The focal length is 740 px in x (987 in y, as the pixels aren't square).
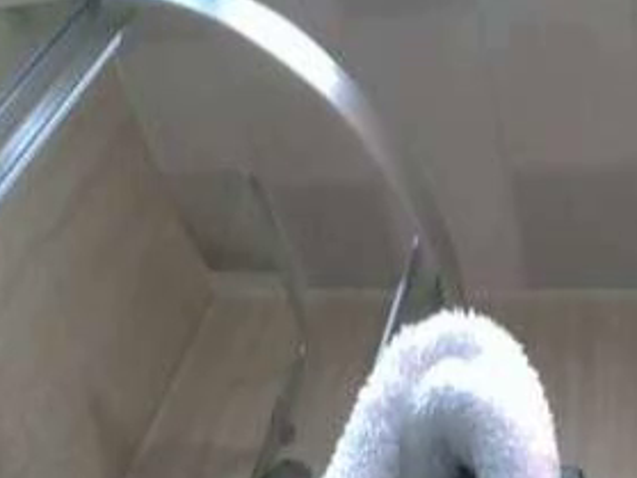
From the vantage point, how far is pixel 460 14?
1440 millimetres

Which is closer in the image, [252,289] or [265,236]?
[265,236]

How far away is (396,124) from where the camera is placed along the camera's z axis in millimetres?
1629

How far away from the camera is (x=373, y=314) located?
1.86 metres

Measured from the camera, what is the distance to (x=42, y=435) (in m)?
1.66

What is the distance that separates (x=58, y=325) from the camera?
169.9 cm

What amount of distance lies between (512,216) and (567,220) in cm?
12.5

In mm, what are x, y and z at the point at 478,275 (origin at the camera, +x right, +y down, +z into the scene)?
(385, 66, 1746)

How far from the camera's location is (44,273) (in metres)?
1.67

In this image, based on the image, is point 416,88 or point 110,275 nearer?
point 416,88

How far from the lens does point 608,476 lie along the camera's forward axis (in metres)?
1.40

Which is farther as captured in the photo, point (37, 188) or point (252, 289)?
point (252, 289)

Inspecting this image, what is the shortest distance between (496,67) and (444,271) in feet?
1.26

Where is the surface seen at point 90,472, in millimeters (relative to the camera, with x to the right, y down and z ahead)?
(-484, 384, 1764)

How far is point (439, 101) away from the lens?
1.56 meters

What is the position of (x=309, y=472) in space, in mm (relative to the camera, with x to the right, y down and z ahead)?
(-12, 379, 1644)

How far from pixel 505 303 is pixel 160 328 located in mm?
858

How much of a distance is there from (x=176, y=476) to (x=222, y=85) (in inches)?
26.69

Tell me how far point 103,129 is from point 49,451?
537 mm

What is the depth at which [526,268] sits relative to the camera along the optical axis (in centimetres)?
169.2

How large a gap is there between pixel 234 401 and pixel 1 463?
1.646 ft
